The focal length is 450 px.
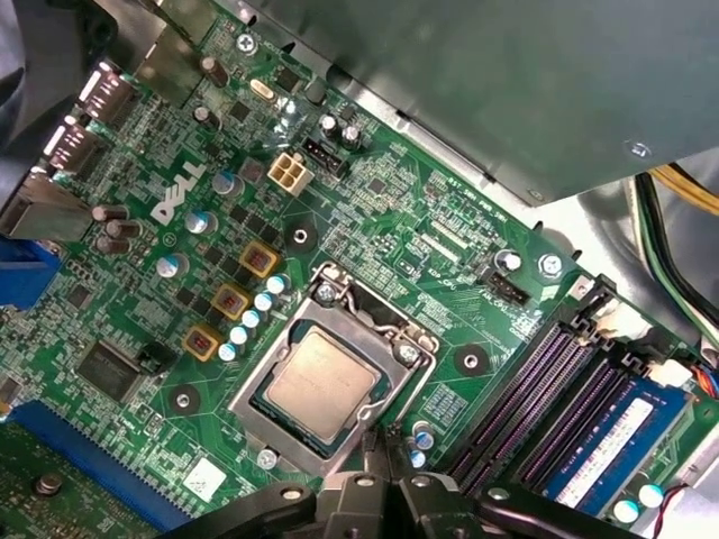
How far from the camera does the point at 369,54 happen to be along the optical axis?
0.136 m

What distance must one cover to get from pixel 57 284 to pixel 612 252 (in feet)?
0.680

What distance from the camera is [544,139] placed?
0.364ft

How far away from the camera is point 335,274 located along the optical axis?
6.12 inches

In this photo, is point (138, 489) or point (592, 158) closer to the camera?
point (592, 158)

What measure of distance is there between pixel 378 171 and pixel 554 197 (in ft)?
0.195

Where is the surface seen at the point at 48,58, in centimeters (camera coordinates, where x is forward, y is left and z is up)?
(10.1, 7.2, 5.0)

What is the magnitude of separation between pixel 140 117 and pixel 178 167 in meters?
0.024

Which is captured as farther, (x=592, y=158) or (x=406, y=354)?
(x=406, y=354)

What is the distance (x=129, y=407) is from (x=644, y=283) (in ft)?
0.642

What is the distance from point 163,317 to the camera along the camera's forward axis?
164 millimetres

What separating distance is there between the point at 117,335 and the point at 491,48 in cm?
15.6

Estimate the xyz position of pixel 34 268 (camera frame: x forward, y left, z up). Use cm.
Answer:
(15.6, 11.5, 0.2)

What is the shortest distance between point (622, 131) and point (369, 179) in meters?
0.088

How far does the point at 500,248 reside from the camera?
157 mm

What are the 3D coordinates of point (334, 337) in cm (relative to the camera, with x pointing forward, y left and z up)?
(15.5, 0.9, -2.2)

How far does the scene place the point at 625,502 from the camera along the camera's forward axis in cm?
14.8

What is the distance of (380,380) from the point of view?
155 mm

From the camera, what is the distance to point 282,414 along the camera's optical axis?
0.523 feet

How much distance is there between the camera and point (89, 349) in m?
0.166
